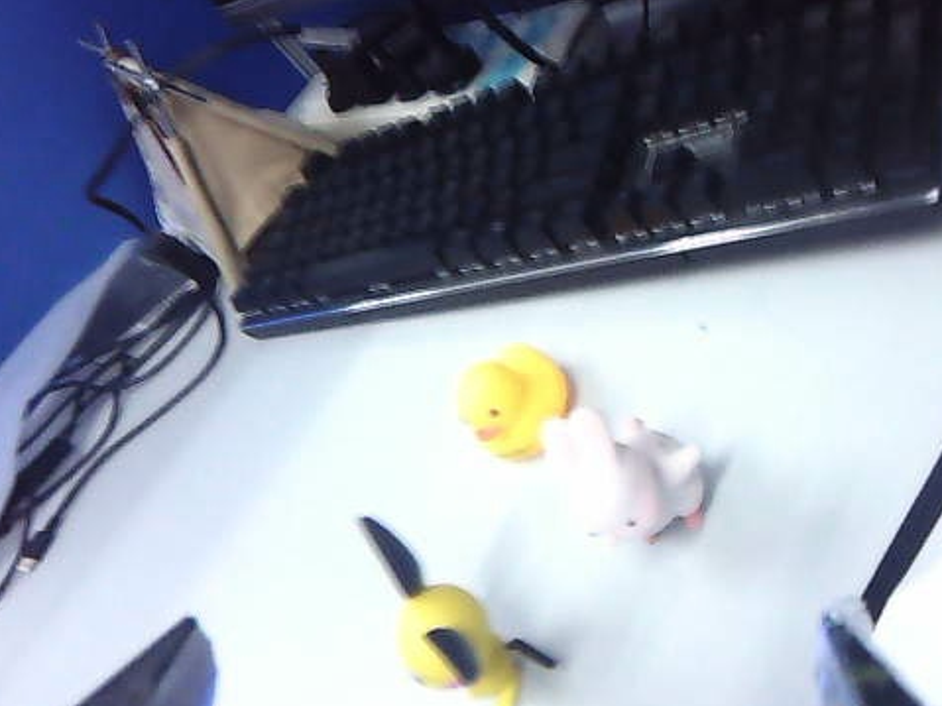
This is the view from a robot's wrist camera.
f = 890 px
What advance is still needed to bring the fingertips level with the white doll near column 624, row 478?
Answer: about 13.3 cm
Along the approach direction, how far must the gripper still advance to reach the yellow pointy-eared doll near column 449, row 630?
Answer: about 10.7 cm
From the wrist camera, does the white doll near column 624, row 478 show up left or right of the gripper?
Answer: right
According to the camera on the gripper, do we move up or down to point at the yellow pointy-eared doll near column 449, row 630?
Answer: down
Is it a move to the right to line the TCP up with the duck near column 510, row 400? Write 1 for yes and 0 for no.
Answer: 0
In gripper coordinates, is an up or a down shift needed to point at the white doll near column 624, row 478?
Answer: down
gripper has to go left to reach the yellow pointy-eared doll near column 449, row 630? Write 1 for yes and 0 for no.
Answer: 1
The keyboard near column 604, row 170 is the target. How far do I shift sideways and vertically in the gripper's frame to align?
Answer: right by 0.7 cm, down by 8.9 cm
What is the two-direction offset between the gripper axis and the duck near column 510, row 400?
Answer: left by 2.9 cm, down by 14.3 cm
